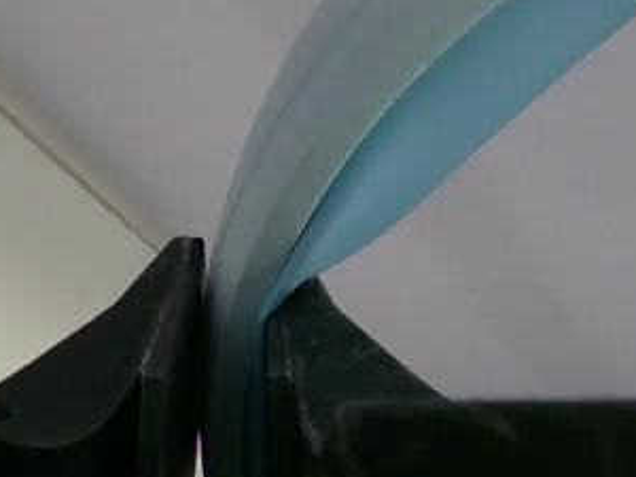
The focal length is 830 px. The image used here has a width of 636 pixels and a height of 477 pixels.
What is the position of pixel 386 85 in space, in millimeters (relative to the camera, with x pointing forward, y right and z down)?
(95, 8, -18)

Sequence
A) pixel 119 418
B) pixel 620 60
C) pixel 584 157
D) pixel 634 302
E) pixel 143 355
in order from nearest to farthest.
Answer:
pixel 119 418
pixel 143 355
pixel 620 60
pixel 584 157
pixel 634 302

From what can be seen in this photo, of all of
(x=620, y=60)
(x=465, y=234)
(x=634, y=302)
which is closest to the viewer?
(x=620, y=60)

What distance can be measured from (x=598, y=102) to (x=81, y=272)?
418 mm

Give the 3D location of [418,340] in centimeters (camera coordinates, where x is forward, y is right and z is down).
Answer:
(88.4, 10.3, 10.4)

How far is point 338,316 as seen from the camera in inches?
4.19

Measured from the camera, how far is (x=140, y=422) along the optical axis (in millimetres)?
77

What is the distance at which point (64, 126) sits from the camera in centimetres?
66.5

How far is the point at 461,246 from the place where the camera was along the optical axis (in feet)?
2.48

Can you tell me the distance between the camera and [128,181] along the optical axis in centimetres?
71.4

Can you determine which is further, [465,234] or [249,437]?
[465,234]

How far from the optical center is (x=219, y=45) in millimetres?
589

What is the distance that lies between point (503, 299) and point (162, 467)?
75.3 centimetres

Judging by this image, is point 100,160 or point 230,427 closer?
point 230,427

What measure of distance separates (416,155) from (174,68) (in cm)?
52.7

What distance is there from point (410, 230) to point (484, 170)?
0.319ft

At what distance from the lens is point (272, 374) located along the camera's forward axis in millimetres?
89

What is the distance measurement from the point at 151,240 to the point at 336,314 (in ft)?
2.20

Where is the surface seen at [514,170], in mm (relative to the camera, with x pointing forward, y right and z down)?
(673, 156, -55)

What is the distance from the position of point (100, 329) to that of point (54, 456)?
54 millimetres

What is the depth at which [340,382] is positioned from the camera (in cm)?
8.5

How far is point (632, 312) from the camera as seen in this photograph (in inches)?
32.05

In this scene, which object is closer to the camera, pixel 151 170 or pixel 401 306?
pixel 151 170
